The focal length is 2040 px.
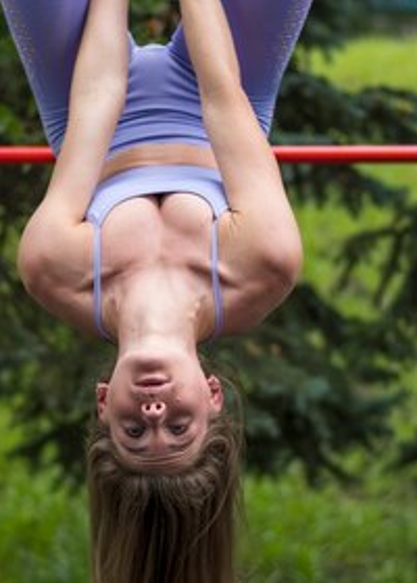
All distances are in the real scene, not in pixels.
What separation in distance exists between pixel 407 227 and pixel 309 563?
7.88 ft

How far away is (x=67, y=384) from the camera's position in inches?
286

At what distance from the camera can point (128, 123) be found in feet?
11.9

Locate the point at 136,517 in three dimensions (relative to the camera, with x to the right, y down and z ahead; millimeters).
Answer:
(-121, 380, 3428)

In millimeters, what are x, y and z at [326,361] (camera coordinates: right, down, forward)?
(443, 262, 7671)

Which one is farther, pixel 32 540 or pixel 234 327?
pixel 32 540

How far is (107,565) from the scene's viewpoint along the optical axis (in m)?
3.52

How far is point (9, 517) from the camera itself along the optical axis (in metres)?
10.2

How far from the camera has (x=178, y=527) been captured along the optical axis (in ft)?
11.3

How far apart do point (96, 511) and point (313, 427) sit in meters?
4.07

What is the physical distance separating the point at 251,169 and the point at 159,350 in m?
0.33

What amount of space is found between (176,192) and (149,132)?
22 cm

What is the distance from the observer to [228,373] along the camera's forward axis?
12.8 feet

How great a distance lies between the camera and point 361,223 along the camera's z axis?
14392 mm

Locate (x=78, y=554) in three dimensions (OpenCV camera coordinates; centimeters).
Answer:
(-60, 122, 942)

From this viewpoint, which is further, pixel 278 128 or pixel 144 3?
pixel 278 128

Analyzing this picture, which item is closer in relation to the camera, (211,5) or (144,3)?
(211,5)

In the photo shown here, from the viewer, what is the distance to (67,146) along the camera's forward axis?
3.33m

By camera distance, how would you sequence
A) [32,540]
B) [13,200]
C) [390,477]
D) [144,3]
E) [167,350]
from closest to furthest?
[167,350], [144,3], [13,200], [32,540], [390,477]

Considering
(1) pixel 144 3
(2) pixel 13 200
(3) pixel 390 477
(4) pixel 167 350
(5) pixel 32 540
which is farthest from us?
(3) pixel 390 477

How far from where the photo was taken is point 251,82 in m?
3.68

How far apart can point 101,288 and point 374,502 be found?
8.21 meters

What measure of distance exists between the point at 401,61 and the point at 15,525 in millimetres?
9724
